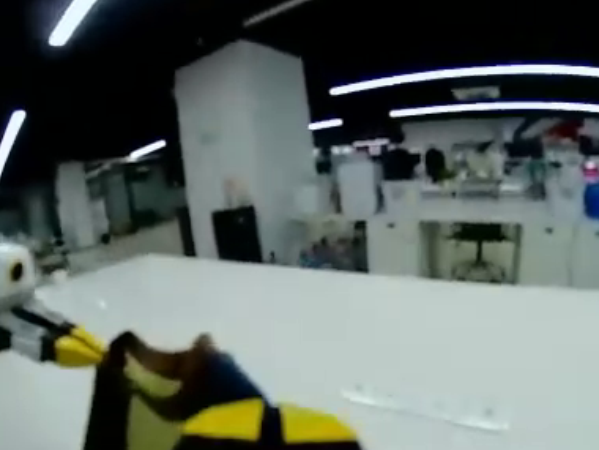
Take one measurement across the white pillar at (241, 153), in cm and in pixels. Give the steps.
True span: about 134.5 cm
Opposite edges: (184, 161), (311, 145)
Apparent span = sqrt((311 - 184)^2 + (161 - 145)^2) = 128 px
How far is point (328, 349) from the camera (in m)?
0.678
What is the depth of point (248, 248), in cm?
287.5
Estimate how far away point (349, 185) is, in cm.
247.4
